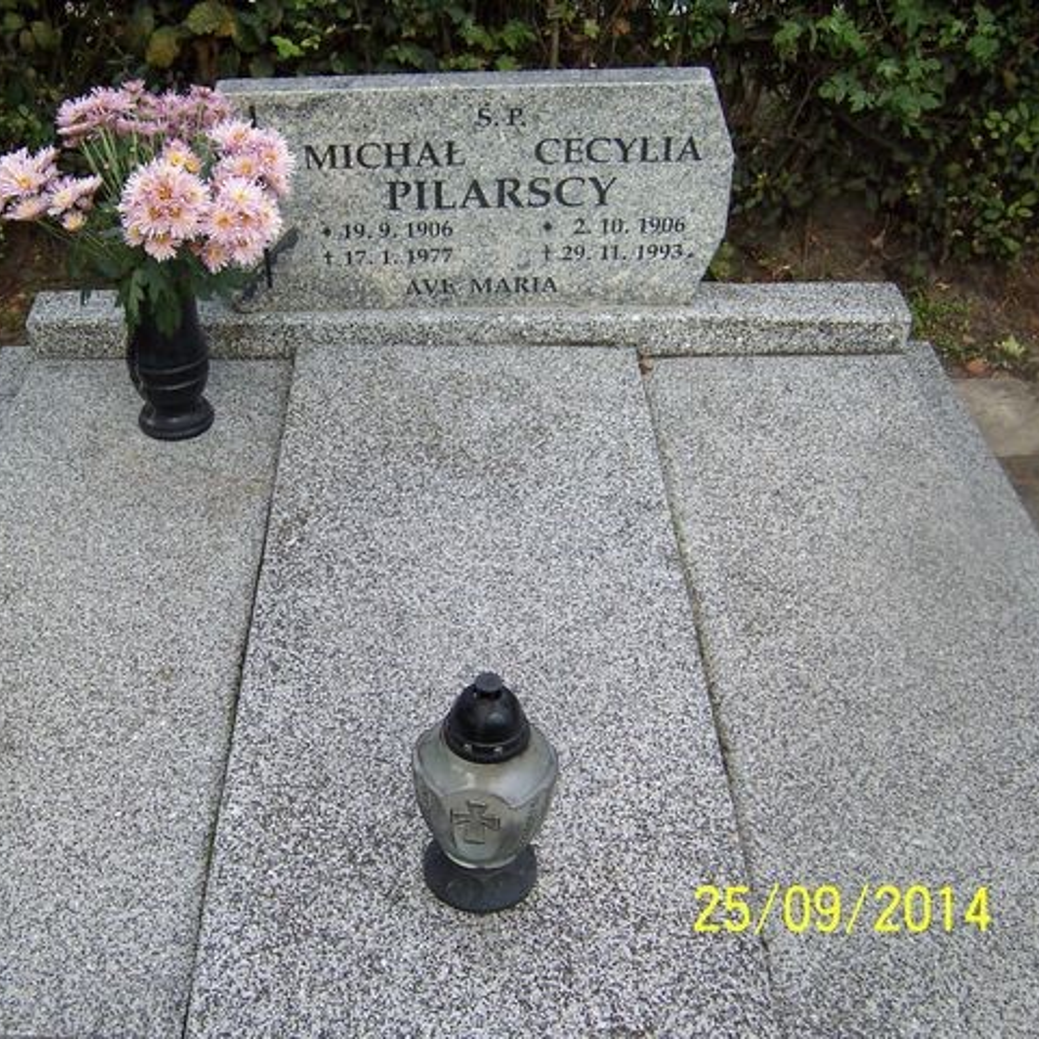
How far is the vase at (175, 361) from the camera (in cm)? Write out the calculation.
Opposite edges: (150, 312), (176, 441)
Actual span ~ 22.2 cm
Span in the image = sqrt((176 - 150)**2 + (441 - 312)**2) = 132 px
Focal length ~ 1320 px
Depth = focal length * actual span / span in the image = 1320 * 22.2 / 132 = 222.0 cm
